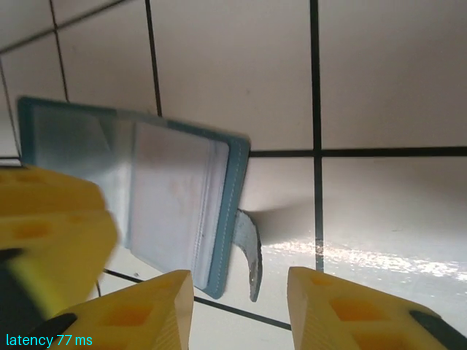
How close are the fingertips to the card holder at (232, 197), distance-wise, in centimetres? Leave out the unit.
7.3
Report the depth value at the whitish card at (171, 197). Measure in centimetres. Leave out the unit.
18.8
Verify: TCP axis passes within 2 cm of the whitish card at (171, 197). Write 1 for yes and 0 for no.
0
